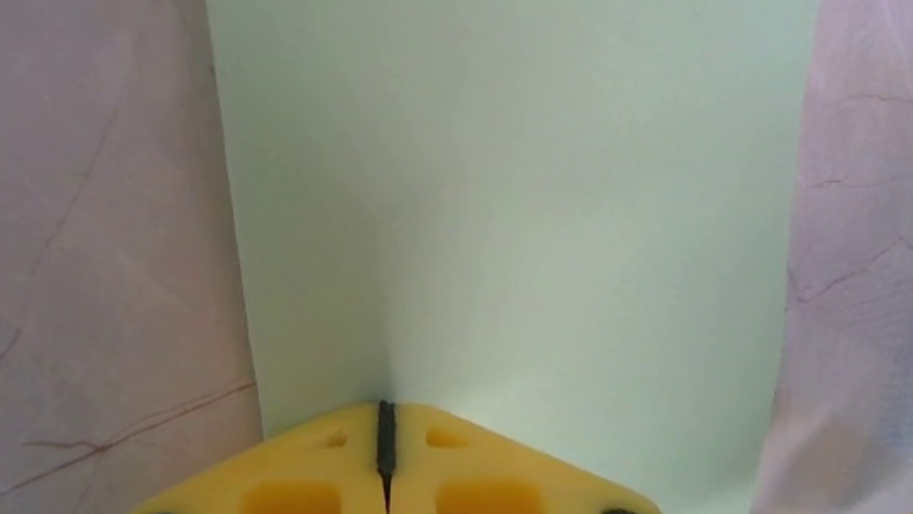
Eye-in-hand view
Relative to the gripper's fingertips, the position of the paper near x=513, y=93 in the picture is higher.
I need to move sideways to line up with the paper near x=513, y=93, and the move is 1.6 cm to the right.
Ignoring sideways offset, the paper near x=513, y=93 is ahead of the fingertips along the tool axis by 1.2 cm.
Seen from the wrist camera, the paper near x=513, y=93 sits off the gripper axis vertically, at 4.7 cm up.
